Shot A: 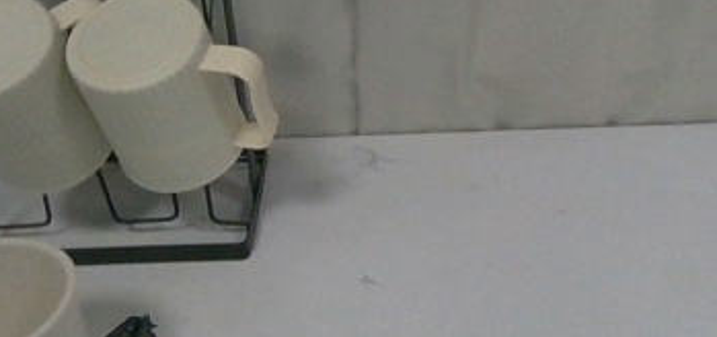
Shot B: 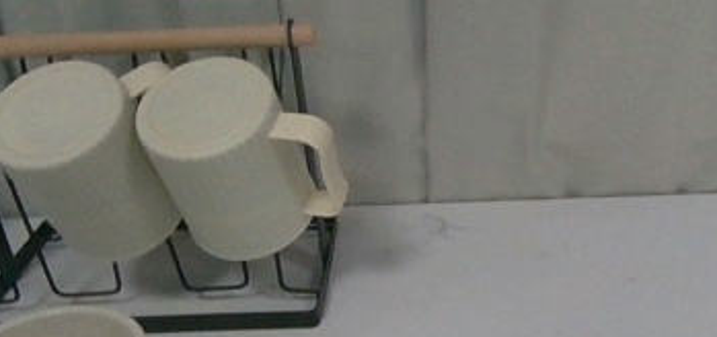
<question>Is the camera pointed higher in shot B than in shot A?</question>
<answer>yes</answer>
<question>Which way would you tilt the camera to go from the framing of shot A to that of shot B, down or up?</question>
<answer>up</answer>
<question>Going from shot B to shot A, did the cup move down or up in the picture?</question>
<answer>up</answer>
